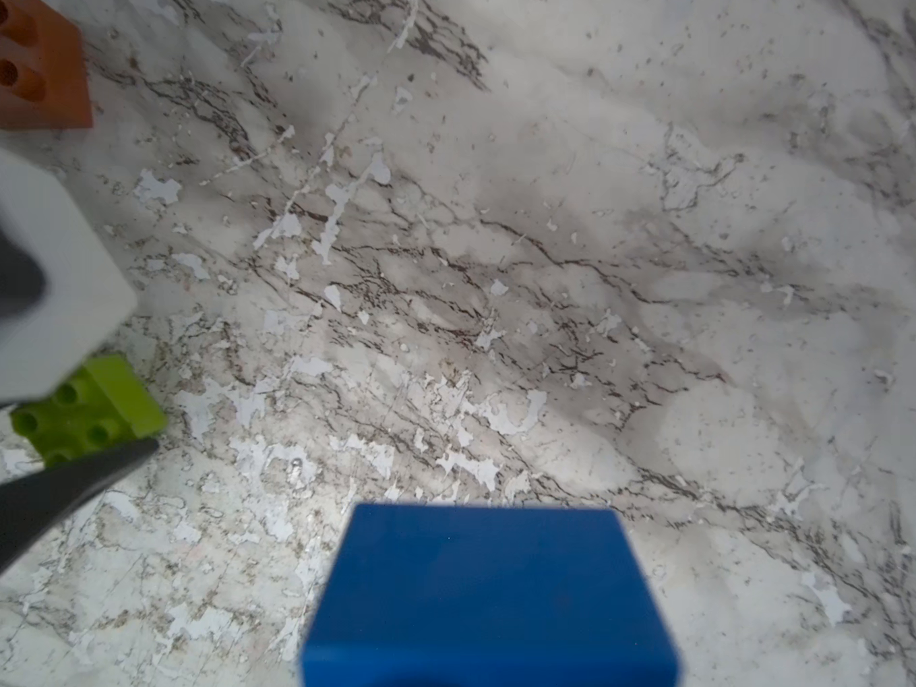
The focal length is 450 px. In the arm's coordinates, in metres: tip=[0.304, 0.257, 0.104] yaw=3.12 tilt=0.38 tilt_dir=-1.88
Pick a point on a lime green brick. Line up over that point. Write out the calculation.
Lime green brick: pixel (102, 411)
Where the gripper would land: (440, 457)
Offset right in the image ≈ -0.117 m
Offset up in the image ≈ 0.024 m
Image right, in the arm's axes = (cos(yaw), sin(yaw)) = (cos(3.12), sin(3.12)) = (-1.000, 0.022)
Image up, in the arm's axes = (-sin(yaw), cos(yaw)) = (-0.022, -1.000)
Move = offset right × image right + offset up × image up = -0.117 × (-1.000, 0.022) + 0.024 × (-0.022, -1.000) = (0.116, -0.027) m
Goal = tip + move = (0.304, 0.257) + (0.116, -0.027) = (0.420, 0.230) m
Distance to move = √(0.116² + (-0.027)²) = 0.119 m
Already lined up (within 0.02 m)? 0.119 ≥ 0.02, so no
